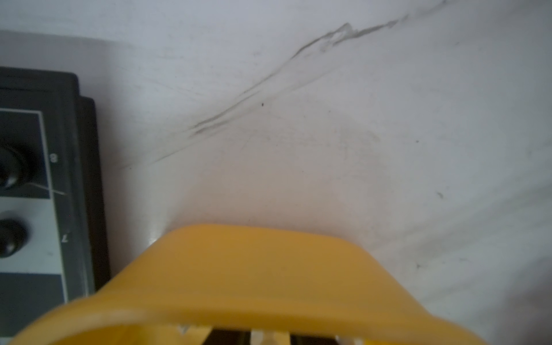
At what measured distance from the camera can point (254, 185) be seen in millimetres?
109

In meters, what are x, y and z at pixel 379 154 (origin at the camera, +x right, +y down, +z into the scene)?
(0.062, -0.005, 0.108)

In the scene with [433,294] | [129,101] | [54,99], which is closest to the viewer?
[54,99]

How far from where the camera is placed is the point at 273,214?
0.112m

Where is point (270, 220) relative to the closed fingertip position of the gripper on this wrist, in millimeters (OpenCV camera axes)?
(2, -20, 18)

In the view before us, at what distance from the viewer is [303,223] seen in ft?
0.373

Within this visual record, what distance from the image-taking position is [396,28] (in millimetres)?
97

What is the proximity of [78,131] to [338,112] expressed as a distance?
4.72 inches

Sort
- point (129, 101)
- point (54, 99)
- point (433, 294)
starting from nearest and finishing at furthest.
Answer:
point (54, 99) < point (129, 101) < point (433, 294)

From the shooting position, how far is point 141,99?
0.323ft

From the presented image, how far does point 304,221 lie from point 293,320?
0.068 m

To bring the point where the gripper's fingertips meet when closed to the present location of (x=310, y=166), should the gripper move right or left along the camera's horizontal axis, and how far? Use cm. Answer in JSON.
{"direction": "right", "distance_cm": 2.4}

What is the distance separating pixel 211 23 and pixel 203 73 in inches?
0.86

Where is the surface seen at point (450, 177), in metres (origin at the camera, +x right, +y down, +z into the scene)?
(0.106, 0.008, 0.112)

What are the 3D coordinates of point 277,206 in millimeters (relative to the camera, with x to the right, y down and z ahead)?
(5, 23, 111)

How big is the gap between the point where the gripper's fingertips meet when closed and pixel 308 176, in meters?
0.052

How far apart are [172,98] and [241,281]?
0.086 metres

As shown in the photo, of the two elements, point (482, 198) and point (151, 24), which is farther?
point (482, 198)

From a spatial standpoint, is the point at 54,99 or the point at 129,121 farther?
the point at 129,121

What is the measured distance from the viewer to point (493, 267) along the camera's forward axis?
4.88 inches

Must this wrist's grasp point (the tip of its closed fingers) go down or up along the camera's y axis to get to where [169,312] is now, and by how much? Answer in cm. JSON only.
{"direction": "up", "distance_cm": 1.8}

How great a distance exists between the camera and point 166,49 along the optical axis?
9.5cm

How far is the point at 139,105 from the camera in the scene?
0.325 feet

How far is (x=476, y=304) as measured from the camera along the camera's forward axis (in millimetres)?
129

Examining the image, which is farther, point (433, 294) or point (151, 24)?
point (433, 294)

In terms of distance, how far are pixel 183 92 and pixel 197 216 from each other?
63 mm

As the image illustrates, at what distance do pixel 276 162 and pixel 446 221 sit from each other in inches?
4.30
